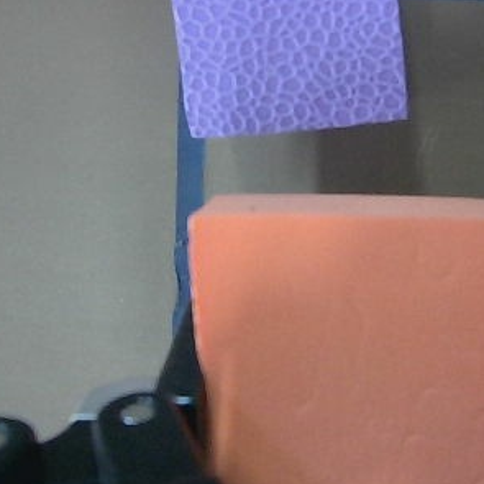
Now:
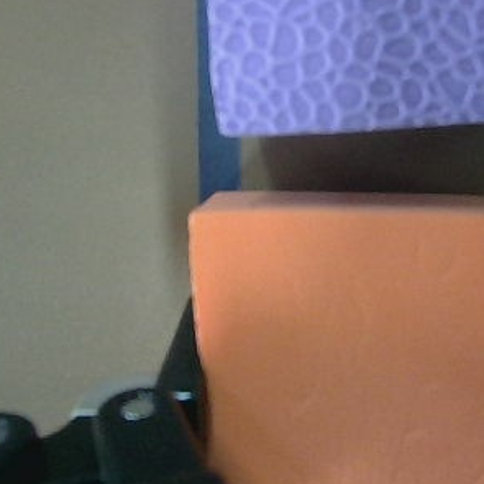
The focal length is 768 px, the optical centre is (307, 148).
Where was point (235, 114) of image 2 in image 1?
moved
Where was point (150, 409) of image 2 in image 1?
on the gripper
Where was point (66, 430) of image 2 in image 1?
on the gripper
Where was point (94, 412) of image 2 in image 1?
on the gripper
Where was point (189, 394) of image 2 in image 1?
on the gripper
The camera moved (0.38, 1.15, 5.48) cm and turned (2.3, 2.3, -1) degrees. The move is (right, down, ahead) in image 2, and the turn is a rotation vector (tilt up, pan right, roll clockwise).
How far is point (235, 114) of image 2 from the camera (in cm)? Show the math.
Same point in image 1: it moved, so can't triangulate
Depth ≈ 11.8 cm
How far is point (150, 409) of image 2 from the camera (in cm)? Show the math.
Same point in image 1: it moves with the camera, so can't triangulate
Depth ≈ 11.0 cm
